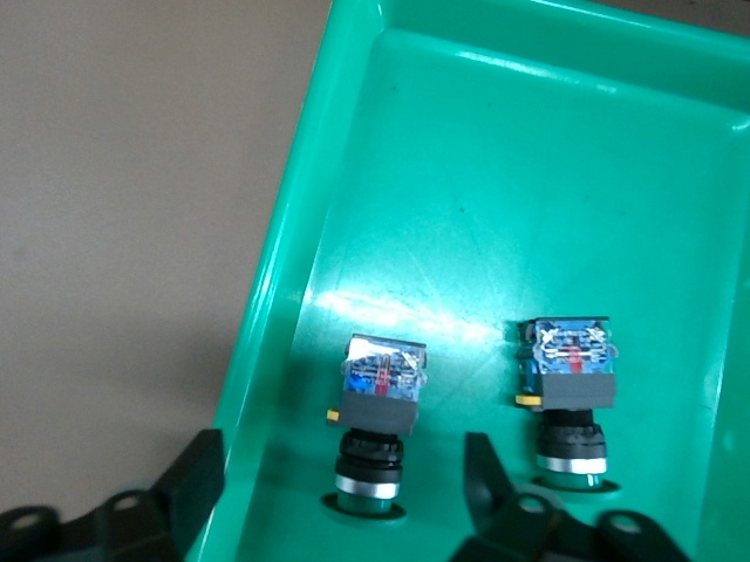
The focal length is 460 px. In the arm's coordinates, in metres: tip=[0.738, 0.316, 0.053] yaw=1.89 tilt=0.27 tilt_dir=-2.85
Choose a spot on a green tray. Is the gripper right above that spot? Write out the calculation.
Green tray: pixel (506, 163)
Going straight down, the gripper lands at: (351, 434)
Offset right in the image: about 0.081 m
Offset up in the image: about 0.131 m
Image right, in the arm's axes = (cos(yaw), sin(yaw)) = (cos(1.89), sin(1.89)) = (-0.314, 0.949)
Image up, in the arm's axes = (-sin(yaw), cos(yaw)) = (-0.949, -0.314)
Move = offset right * image right + offset up * image up = 0.081 * (-0.314, 0.949) + 0.131 * (-0.949, -0.314) = (-0.150, 0.036) m
Target = tip + move = (0.738, 0.316) + (-0.150, 0.036) = (0.588, 0.352) m
Distance to move = sqrt((-0.150)^2 + 0.036^2) = 0.154 m
Lined up (within 0.02 m)? 0.154 >= 0.02, so no
